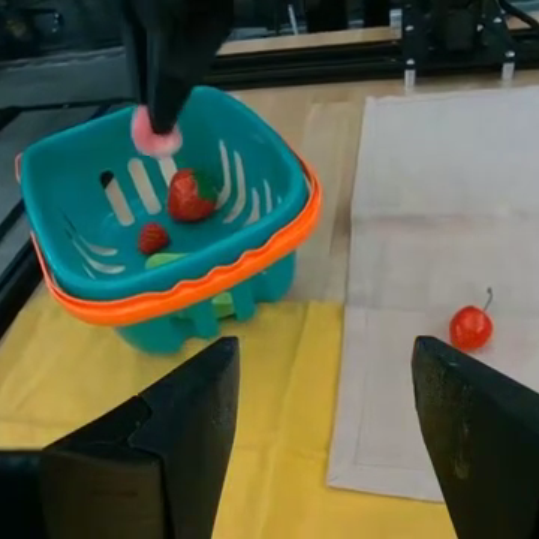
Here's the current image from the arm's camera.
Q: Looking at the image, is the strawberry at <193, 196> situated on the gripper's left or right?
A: Left
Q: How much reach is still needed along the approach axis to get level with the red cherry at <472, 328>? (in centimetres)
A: 15.9 centimetres
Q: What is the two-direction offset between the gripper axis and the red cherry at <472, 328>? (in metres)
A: Right: 0.098 metres / down: 0.071 metres
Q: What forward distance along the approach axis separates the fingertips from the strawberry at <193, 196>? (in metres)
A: 0.304 metres
